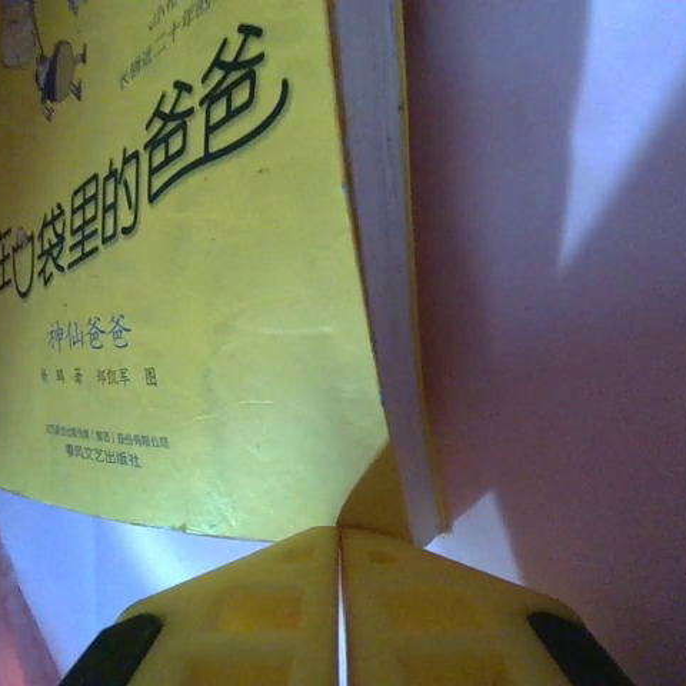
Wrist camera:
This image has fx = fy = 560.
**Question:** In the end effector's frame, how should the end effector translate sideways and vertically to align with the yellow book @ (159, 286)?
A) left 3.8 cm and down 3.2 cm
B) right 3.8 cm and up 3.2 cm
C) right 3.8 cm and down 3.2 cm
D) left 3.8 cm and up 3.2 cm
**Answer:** D

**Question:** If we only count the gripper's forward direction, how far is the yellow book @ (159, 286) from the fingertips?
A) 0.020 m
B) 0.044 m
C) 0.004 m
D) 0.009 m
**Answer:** B

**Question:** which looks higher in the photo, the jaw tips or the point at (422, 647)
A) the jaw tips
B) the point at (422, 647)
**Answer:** A

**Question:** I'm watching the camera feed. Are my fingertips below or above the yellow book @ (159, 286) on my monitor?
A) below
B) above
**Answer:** A

